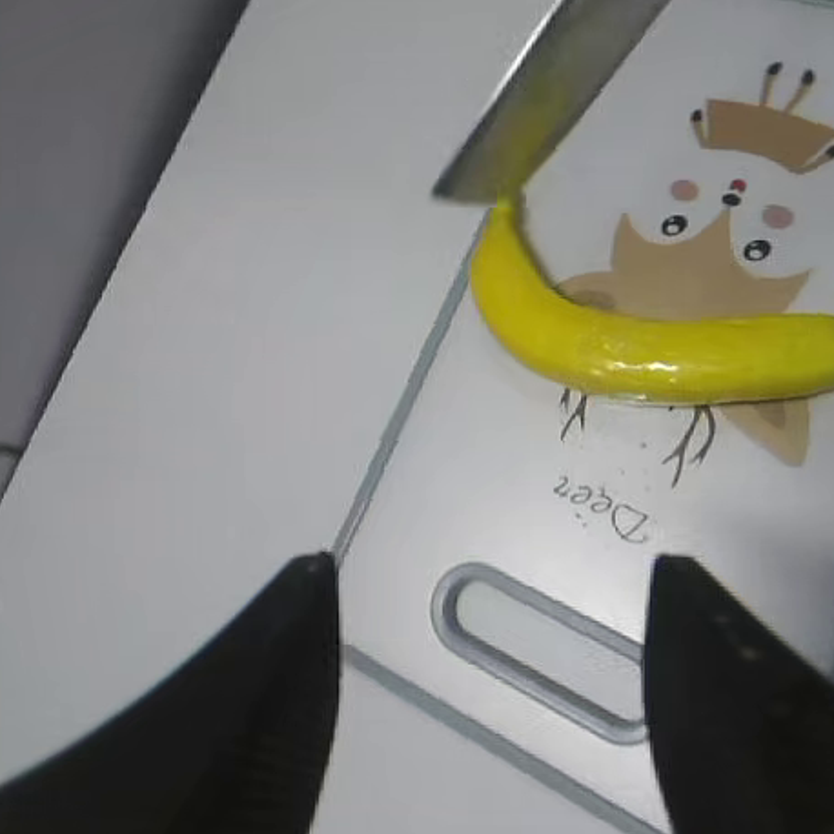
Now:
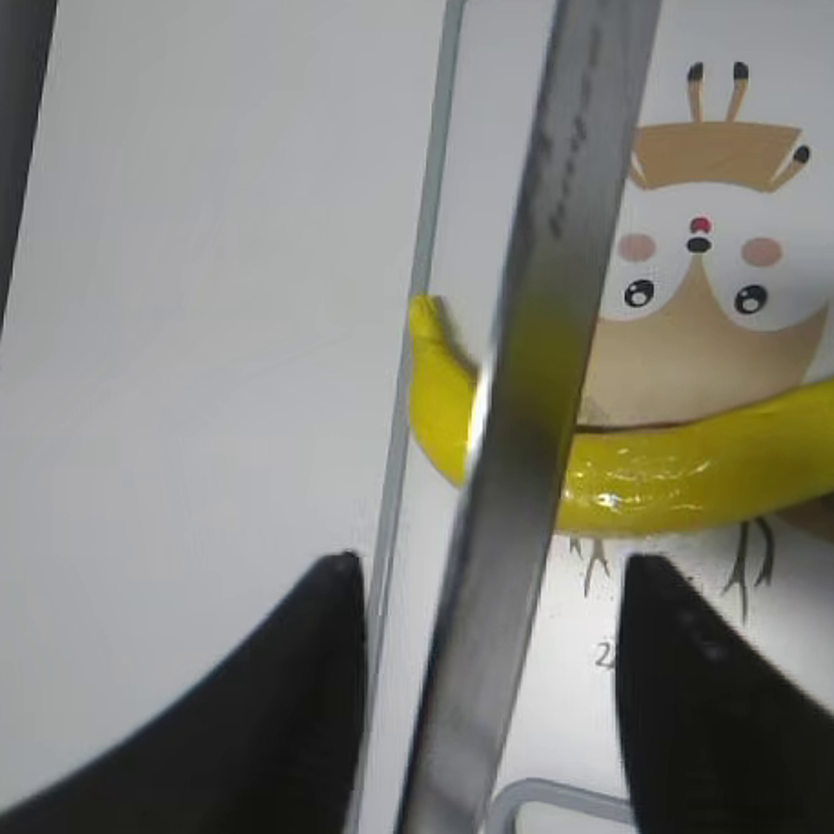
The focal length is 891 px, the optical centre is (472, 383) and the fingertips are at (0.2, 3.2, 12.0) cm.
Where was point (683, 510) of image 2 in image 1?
[655, 382]
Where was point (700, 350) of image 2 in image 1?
[706, 278]
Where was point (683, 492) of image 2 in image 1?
[657, 368]
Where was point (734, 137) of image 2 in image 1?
[785, 125]
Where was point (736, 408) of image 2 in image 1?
[716, 319]
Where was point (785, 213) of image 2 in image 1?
[806, 192]
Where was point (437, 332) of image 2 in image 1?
[512, 212]
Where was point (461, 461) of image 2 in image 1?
[503, 313]
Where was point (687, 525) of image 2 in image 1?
[653, 395]
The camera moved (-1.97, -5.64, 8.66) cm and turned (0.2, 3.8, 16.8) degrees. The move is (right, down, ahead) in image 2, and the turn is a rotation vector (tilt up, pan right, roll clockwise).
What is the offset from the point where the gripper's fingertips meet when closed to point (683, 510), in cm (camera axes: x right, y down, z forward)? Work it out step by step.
In image 1: (655, 382)
Lens distortion: small
With the camera's turn undone = (655, 382) rotated by (-0.2, -3.8, -16.8) degrees = (587, 341)
Parallax in y = 341 - 510 = -169 px
Pixels from centre = 341 - 383 = -42 px
Depth = (focal length * move down - pixels from centre * move ahead) / parallax = (891 * (-5.64) - (-42) * 8.66) / (-169) = (-5025.24 - (-363.72)) / (-169) = -4661.52 / (-169) = 27.6 cm
Right of the camera = (x - centre x) * depth / focal length = (683 - 472) * 27.6 / 891 = 6.5 cm
Down from the camera = (y - centre y) * depth / focal length = (510 - 383) * 27.6 / 891 = 3.9 cm
Offset = (right, down, depth) - fingertips = (6.5, 3.9, 27.6) - (0.2, 3.2, 12.0) = (6.3, 0.7, 15.6) cm
If I closed now, would that point be between the fingertips? no
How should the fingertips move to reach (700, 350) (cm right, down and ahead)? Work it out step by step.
In image 1: (706, 278)
Lens distortion: small
With the camera's turn undone = (706, 278) rotated by (-0.2, -3.8, -16.8) degrees = (605, 229)
Parallax in y = 229 - 350 = -121 px
Pixels from centre = 229 - 383 = -154 px
Depth = (focal length * move down - pixels from centre * move ahead) / parallax = (891 * (-5.64) - (-154) * 8.66) / (-121) = (-5025.24 - (-1333.64)) / (-121) = -3691.6 / (-121) = 30.5 cm
Right of the camera = (x - centre x) * depth / focal length = (700 - 472) * 30.5 / 891 = 7.8 cm
Down from the camera = (y - centre y) * depth / focal length = (350 - 383) * 30.5 / 891 = -1.1 cm
Offset = (right, down, depth) - fingertips = (7.8, -1.1, 30.5) - (0.2, 3.2, 12.0) = (7.6, -4.3, 18.5) cm
If I closed now, would that point be between the fingertips? no
